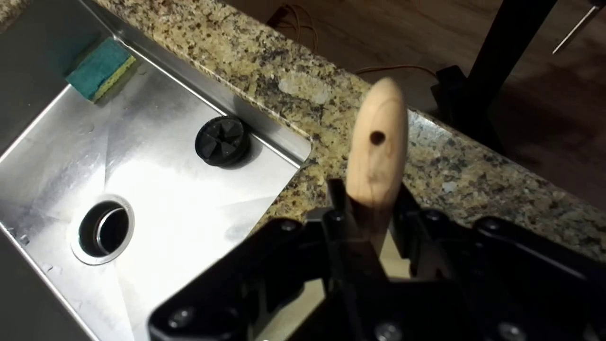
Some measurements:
Q: If the photo is revealed on screen with an upward wipe, which of the sponge or the black stopper shows up first?
A: The black stopper.
Q: Filling the blank in 'the sponge is to the ___ of the black stopper', which word makes it true, right or left?
A: Left.
Q: If I want to set a napkin beside the sponge on the side facing the black stopper, which side of the sponge is that in the image, right or left?
A: Right.
